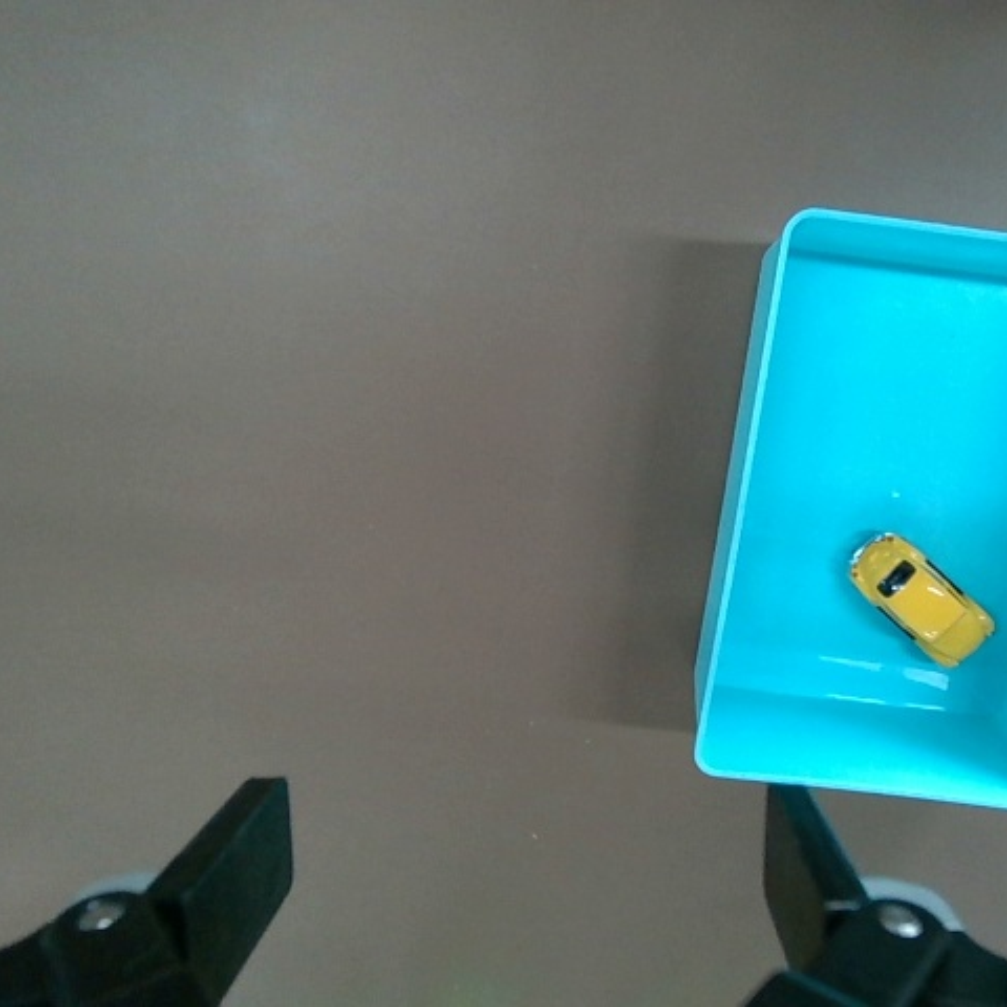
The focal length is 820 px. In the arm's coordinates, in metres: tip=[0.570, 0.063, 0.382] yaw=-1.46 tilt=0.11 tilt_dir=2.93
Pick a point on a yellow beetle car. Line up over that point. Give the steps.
Yellow beetle car: pixel (898, 577)
Going straight down, the gripper lands at: (585, 471)
Offset right in the picture ≈ 0.202 m
Offset up in the picture ≈ -0.067 m
Picture right, in the arm's axes = (cos(yaw), sin(yaw)) = (cos(-1.46), sin(-1.46)) = (0.111, -0.994)
Picture up, in the arm's axes = (-sin(yaw), cos(yaw)) = (0.994, 0.111)
Move = offset right × picture right + offset up × picture up = 0.202 × (0.111, -0.994) + (-0.067) × (0.994, 0.111) = (-0.044, -0.208) m
New position = tip + move = (0.570, 0.063) + (-0.044, -0.208) = (0.526, -0.145) m
Length of the move = √((-0.044)² + (-0.208)²) = 0.213 m
Lined up before the move (within 0.02 m)? 0.213 ≥ 0.02, so no
